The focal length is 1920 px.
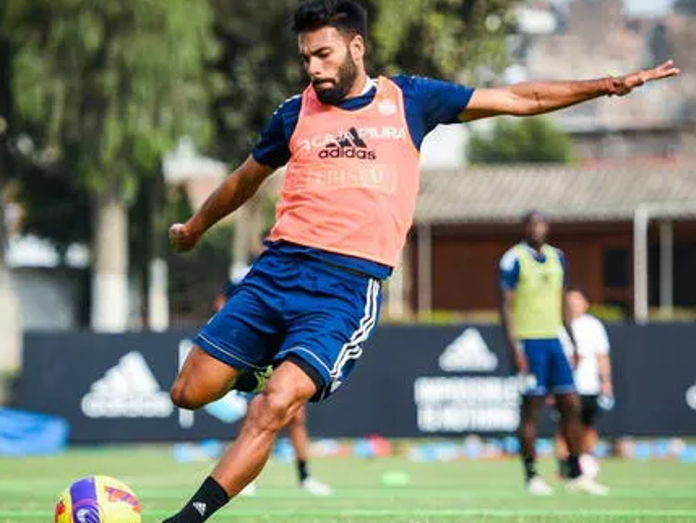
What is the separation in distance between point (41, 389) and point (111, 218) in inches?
328

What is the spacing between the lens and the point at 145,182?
38.2 meters

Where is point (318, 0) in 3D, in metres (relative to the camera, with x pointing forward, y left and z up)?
(8.48, 0.13, 1.15)

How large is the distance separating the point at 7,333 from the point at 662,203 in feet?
78.6

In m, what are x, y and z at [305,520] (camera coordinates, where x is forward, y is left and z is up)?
(11.72, 0.26, -1.58)

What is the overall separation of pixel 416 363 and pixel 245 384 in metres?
16.9

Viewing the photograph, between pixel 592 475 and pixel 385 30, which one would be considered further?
pixel 385 30

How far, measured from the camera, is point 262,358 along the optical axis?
8.44 meters

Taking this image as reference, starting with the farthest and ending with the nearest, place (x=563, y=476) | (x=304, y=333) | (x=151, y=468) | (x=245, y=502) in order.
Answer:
(x=151, y=468) → (x=563, y=476) → (x=245, y=502) → (x=304, y=333)

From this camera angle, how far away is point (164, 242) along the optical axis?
136 feet

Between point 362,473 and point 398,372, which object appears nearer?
point 362,473

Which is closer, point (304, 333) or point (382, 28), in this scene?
point (304, 333)

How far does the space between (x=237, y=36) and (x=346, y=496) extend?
21.9 metres

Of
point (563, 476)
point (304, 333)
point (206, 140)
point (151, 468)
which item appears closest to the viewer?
point (304, 333)

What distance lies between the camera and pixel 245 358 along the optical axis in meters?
8.39

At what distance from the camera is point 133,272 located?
43.6 m

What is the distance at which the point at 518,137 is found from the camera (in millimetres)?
79511

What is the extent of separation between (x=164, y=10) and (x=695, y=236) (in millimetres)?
27217

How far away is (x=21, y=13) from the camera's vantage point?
31.8 meters

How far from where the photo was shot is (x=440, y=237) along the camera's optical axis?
187ft

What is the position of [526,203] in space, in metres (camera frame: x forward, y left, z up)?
(55.46, -5.14, 1.66)

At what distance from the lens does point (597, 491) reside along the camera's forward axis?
51.5ft

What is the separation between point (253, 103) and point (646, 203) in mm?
20240
